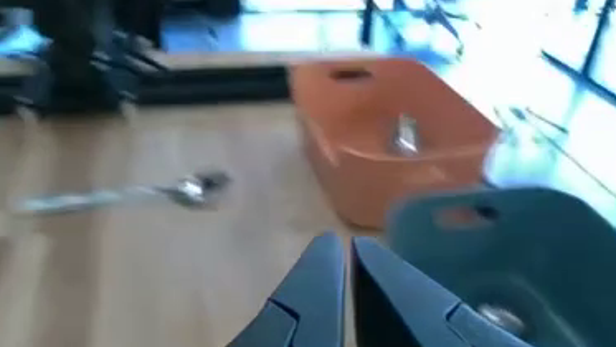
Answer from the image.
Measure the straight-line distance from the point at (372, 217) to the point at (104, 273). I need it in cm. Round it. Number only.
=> 21
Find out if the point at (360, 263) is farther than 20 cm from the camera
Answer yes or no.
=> no
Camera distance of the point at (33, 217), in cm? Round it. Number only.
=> 44
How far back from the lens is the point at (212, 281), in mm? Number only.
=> 392
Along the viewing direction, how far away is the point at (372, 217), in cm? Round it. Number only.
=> 44
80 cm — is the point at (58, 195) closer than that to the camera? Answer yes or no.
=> yes
